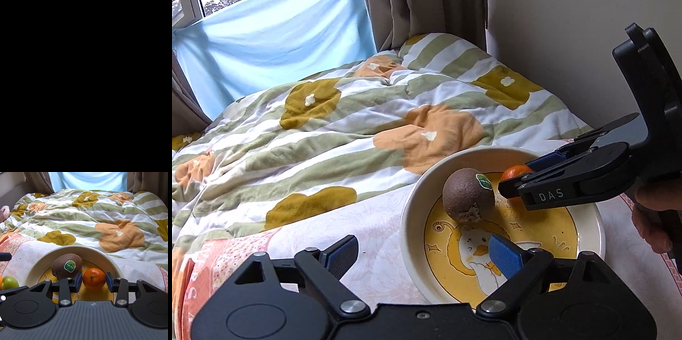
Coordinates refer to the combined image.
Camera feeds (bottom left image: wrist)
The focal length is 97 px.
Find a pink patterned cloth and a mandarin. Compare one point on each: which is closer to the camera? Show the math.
Pink patterned cloth: pixel (20, 254), depth ≈ 25.2 cm
Mandarin: pixel (94, 278), depth ≈ 12.8 cm
Depths: 12.8 < 25.2
Closer to the camera: mandarin
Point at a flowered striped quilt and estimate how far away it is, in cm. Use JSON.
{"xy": [91, 221], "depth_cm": 60.9}
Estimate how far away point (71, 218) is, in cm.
65.0
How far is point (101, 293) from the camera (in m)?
0.160
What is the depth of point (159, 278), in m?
0.165
